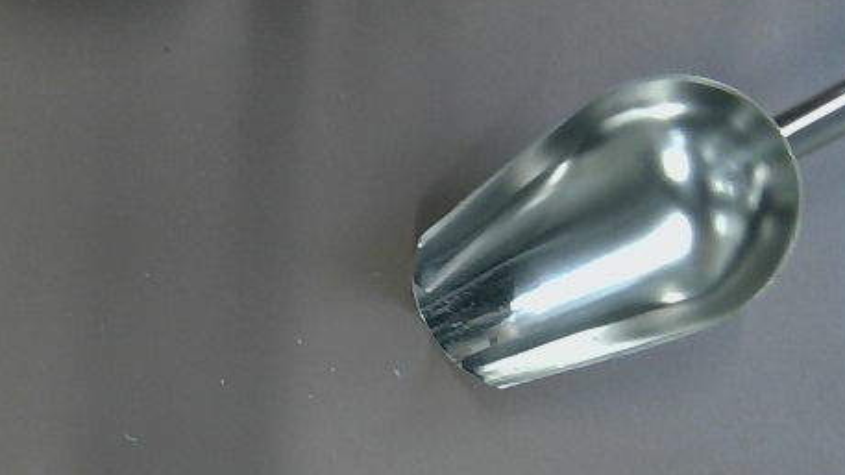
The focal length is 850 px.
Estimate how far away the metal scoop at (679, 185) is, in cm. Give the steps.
Real size ≈ 9.6 cm
Edges: (616, 90), (753, 296)
Size in pixels = √((753 - 616)² + (296 - 90)²) = 247 px
Distance = focal length × real size / size in pixels = 850 × 9.6 / 247 = 33.0 cm
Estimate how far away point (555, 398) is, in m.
0.362
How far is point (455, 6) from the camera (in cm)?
36.0
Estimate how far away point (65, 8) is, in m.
0.368
